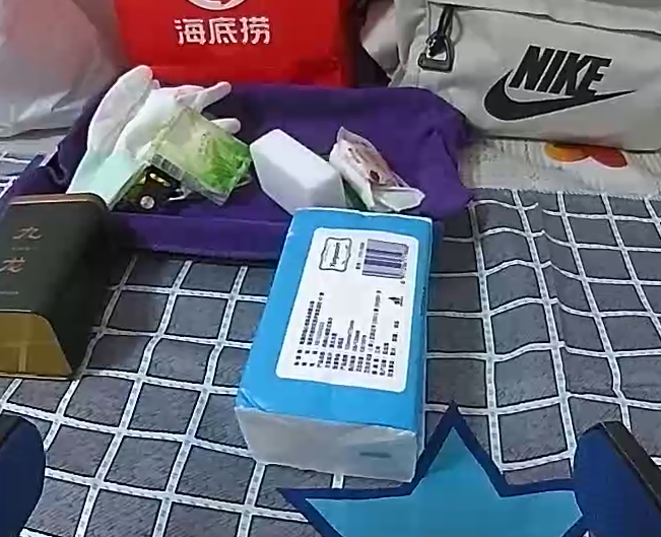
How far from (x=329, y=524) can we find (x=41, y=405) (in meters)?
0.191

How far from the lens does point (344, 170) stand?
47.9 cm

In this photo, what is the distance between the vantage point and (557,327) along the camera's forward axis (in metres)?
0.374

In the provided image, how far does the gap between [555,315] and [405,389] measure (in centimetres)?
14.1

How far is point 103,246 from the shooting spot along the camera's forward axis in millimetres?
409

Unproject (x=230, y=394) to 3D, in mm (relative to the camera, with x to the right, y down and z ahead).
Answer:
(-58, 75, 363)

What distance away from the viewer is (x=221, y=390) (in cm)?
36.5

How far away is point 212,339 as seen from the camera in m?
0.397

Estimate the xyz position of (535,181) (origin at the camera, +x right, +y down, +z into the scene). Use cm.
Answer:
(17.8, -7.4, 51.8)

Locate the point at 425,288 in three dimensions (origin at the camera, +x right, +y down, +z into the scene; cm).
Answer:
(5.3, 1.1, 34.7)

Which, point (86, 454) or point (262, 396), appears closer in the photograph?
point (262, 396)

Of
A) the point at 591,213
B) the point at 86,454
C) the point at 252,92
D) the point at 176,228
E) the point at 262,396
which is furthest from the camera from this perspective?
the point at 252,92

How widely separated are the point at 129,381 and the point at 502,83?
0.399 m

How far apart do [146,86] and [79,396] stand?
0.950ft

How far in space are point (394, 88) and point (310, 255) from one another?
0.854ft

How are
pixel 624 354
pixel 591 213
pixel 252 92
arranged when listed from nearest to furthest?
pixel 624 354, pixel 591 213, pixel 252 92

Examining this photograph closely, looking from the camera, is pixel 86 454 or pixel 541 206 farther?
pixel 541 206

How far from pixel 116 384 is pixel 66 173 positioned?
0.218 meters

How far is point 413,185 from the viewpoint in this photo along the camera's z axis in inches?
19.46

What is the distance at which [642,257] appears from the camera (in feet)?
1.457

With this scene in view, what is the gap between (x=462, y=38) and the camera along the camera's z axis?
1.730 feet

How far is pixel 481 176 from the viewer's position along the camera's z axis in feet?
1.731

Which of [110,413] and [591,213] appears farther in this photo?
[591,213]
